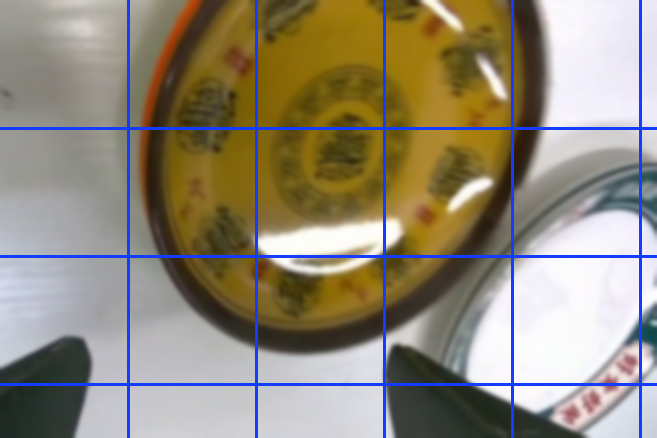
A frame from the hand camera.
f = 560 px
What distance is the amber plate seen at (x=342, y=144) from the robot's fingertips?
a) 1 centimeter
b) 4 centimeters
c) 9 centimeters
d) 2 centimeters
c
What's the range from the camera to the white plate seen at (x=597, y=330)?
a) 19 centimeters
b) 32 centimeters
b
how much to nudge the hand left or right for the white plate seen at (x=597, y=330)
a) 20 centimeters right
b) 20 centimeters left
a
